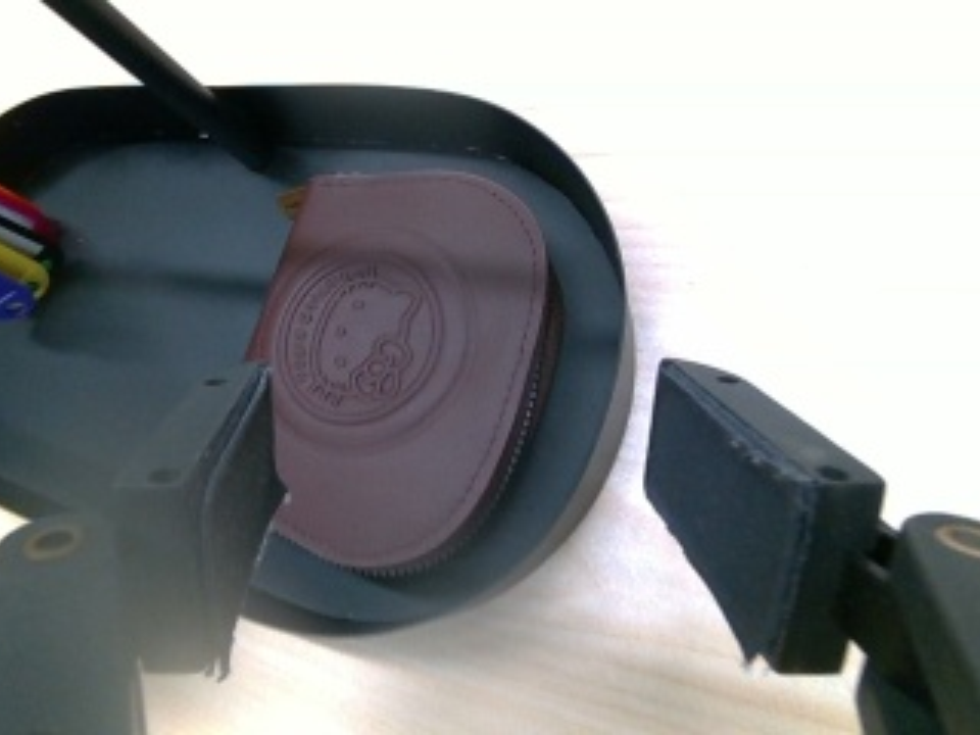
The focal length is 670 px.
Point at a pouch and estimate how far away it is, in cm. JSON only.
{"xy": [414, 369], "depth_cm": 17.1}
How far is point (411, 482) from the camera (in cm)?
16.5
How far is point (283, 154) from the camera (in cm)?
24.0
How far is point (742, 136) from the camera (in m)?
0.180
